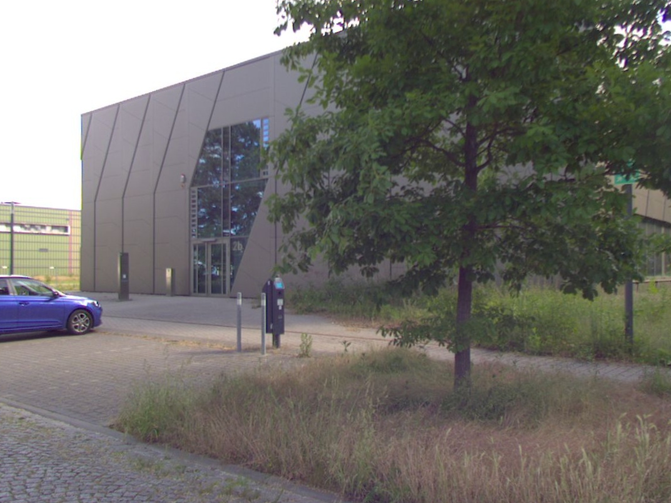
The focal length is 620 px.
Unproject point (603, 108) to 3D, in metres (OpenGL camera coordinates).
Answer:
(2.21, 1.15, -5.35)

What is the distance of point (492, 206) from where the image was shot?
545 cm

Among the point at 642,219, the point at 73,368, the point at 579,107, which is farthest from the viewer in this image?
the point at 73,368

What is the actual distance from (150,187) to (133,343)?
1853 cm

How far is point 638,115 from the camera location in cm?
519

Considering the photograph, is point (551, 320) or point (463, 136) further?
point (551, 320)

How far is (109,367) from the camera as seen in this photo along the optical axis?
33.1 feet

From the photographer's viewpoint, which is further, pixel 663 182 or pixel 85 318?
pixel 85 318

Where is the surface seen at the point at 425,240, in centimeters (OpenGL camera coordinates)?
(77, 9, -545)

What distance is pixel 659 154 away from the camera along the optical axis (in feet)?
16.9

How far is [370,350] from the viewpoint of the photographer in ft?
33.1

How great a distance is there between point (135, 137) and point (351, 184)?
1090 inches

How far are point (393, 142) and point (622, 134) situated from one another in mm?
1822

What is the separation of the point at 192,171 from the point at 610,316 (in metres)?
20.3

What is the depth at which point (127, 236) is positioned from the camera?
103ft

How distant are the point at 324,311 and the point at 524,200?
46.3 feet

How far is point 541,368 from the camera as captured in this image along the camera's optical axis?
851cm

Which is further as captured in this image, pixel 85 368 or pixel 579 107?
pixel 85 368

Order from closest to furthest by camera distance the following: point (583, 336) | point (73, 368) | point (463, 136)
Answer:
1. point (463, 136)
2. point (73, 368)
3. point (583, 336)

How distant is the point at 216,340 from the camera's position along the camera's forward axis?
1311cm

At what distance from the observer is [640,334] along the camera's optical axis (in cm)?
1082

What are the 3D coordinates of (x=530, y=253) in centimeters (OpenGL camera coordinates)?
(192, -2, -633)

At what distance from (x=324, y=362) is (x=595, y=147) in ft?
17.2
